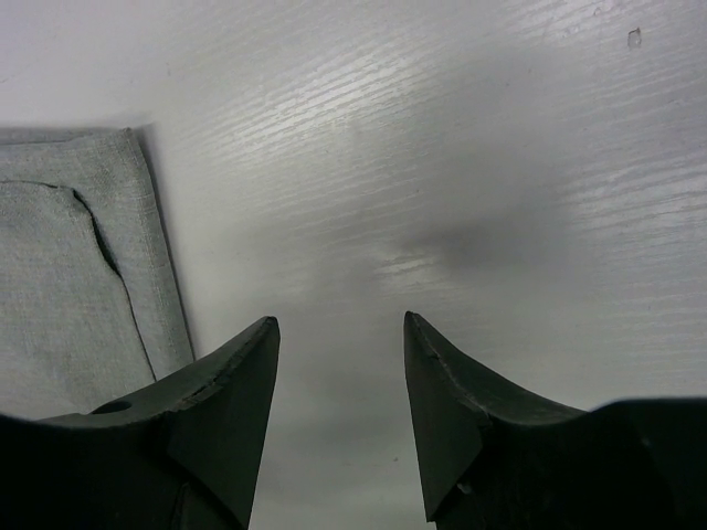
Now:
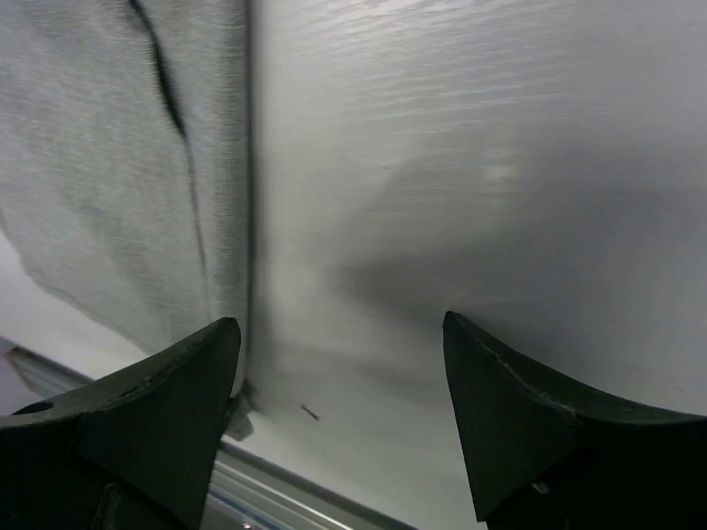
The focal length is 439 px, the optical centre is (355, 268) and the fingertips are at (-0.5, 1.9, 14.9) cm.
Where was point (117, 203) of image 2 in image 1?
[67, 343]
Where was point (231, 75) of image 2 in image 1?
[150, 224]
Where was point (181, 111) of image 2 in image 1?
[115, 258]
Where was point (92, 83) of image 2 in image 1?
[43, 252]
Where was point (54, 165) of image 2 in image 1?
[8, 323]
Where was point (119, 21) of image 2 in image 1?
[67, 208]
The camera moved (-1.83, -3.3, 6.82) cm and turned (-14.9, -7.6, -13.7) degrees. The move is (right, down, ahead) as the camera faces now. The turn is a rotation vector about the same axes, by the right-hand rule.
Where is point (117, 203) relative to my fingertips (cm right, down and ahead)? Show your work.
Match in image 1: (67, 343)
Lens distortion: small
Corrected for the turn = (67, 343) rotated by (14.9, 7.6, 13.7) degrees = (146, 168)
Shift in y = 168 − 203 = -35 px
Pixels from centre = 168 − 268 = -100 px
Depth = (focal length × move down − pixels from centre × move ahead) / shift = (439 × (-3.3) − (-100) × 6.82) / (-35) = (-1448.7 − (-682)) / (-35) = -766.7 / (-35) = 21.9 cm
Right of the camera = (x − centre x) × depth / focal length = (117 − 355) × 21.9 / 439 = -11.9 cm
Down from the camera = (y − centre y) × depth / focal length = (203 − 268) × 21.9 / 439 = -3.2 cm
Offset = (right, down, depth) − fingertips = (-11.9, -3.2, 21.9) − (-0.5, 1.9, 14.9) = (-11.4, -5.1, 7.0) cm
Would closing now pinch that exact spot? no
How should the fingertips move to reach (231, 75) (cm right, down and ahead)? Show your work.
Match in image 1: (150, 224)
Lens distortion: small
Corrected for the turn = (150, 224) rotated by (14.9, 7.6, 13.7) degrees = (235, 66)
Shift in y = 66 − 75 = -9 px, too small to triangulate
Depth ≈ 13.9 cm
Right of the camera = (x − centre x) × depth / focal length = (231 − 355) × 13.9 / 439 = -3.9 cm
Down from the camera = (y − centre y) × depth / focal length = (75 − 268) × 13.9 / 439 = -6.1 cm
Offset = (right, down, depth) − fingertips = (-3.9, -6.1, 13.9) − (-0.5, 1.9, 14.9) = (-3.4, -8.0, -1.0) cm
Would closing now pinch that exact spot? no
